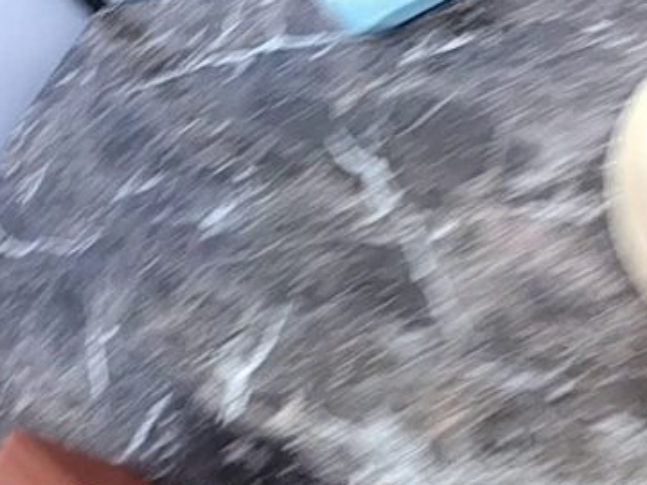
Q1. Estimate depth: the spot at pixel (200, 455). Measure in centimetres. Use a full sentence.
A1. The spot at pixel (200, 455) sits 32.5 centimetres from the camera.

Q2. I need the actual distance from the spot at pixel (200, 455) to the spot at pixel (110, 424), not the on-screen one. Measure in centimetres. Use a full sentence.
A2. The Euclidean distance from the spot at pixel (200, 455) to the spot at pixel (110, 424) measures 7.9 centimetres.

Q3. what is distance of the spot at pixel (110, 424) to the camera
Measure in centimetres. Use a full sentence.
A3. The camera is separated from the spot at pixel (110, 424) by 36.7 centimetres.

Q4. Depth reading at the spot at pixel (637, 340) (centimetres)? Use a full sentence.
A4. Along the camera's viewing axis, the spot at pixel (637, 340) is 24.6 centimetres out.

Q5. farther from camera: the spot at pixel (529, 137) or the spot at pixel (151, 281)? Use a full sentence.
A5. In terms of distance to the camera, between the spot at pixel (529, 137) and the spot at pixel (151, 281) the larger belongs to the spot at pixel (151, 281).

